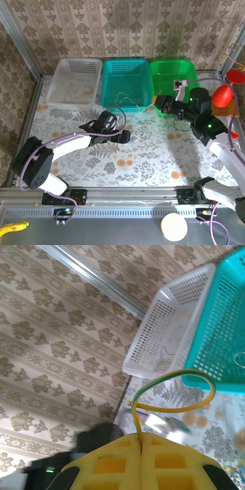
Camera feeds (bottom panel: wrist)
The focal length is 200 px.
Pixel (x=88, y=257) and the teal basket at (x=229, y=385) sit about sixty-nine centimetres from each other.
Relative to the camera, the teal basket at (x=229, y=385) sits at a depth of thirty-one centimetres.
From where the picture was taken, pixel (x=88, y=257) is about seventy-five centimetres away.
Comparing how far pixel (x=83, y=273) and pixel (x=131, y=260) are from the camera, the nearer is pixel (x=131, y=260).
